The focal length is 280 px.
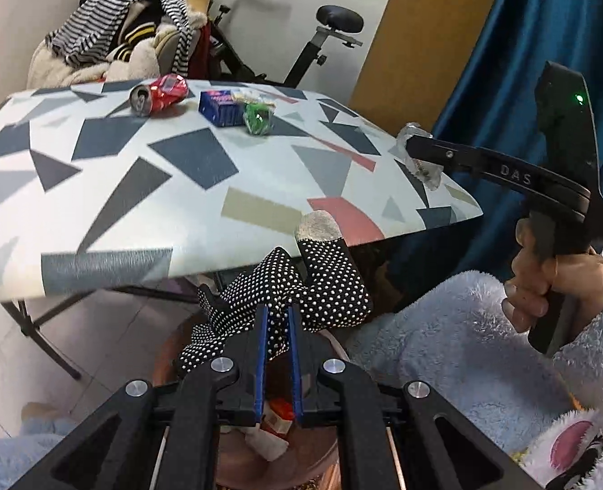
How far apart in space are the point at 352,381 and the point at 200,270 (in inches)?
6.73

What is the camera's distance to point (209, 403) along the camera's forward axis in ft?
0.205

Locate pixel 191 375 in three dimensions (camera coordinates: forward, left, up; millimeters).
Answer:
(73, 32, -40)

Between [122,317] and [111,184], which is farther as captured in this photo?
[122,317]

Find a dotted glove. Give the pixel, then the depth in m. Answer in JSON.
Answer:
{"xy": [278, 297], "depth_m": 0.143}

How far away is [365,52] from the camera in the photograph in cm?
111.7

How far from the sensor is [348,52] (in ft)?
3.734

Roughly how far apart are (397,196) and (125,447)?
420 millimetres

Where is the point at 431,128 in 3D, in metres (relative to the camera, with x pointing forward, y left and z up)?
(0.775, -0.432, 0.372)

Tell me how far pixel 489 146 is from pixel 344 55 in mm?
915

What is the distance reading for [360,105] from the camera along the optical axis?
805 mm

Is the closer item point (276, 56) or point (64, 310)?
point (64, 310)

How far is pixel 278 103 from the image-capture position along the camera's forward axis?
570mm

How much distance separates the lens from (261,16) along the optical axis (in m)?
1.090

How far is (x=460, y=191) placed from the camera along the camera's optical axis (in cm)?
53.3

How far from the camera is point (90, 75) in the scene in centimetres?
55.3

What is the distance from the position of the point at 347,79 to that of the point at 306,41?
0.292 metres

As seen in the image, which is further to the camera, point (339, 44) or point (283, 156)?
point (339, 44)
